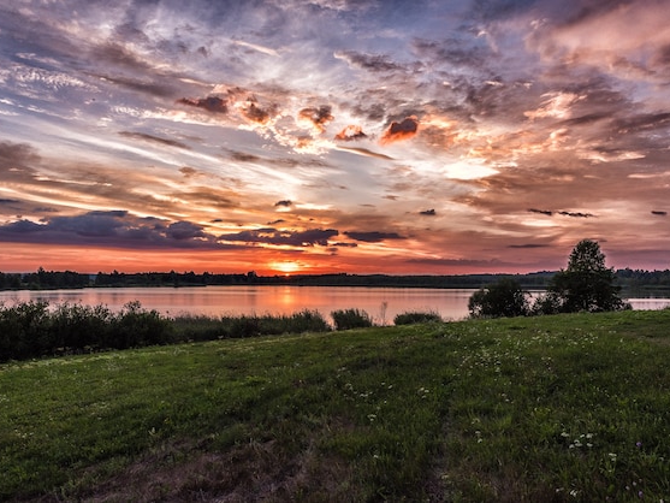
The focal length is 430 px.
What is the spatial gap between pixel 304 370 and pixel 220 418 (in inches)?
171

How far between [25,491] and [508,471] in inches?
365

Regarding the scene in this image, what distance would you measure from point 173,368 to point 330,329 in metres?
34.3

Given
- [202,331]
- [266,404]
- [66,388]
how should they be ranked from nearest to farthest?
1. [266,404]
2. [66,388]
3. [202,331]

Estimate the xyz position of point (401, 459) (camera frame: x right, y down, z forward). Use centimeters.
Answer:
(117, 372, 771)

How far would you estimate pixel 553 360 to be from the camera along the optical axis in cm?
1255

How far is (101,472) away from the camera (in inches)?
353

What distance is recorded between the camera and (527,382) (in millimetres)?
10879

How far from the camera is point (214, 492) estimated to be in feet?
25.4

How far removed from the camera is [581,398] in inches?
366

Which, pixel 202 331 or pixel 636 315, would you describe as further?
pixel 202 331

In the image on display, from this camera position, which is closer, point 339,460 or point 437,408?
point 339,460

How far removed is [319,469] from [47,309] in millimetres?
46826

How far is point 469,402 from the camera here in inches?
385

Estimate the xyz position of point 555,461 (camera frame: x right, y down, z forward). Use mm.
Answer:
(3454, 3310, 6871)

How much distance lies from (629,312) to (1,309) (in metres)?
53.4

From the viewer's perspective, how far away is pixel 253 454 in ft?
29.2

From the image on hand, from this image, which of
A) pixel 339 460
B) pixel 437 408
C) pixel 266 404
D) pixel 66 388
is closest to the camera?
pixel 339 460

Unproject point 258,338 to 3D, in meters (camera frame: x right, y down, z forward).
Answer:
(-6.80, 7.71, 37.46)

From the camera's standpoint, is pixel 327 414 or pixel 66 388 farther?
pixel 66 388

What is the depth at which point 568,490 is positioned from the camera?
6.09m

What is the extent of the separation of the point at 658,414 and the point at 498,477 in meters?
3.62

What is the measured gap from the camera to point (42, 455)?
9960 mm
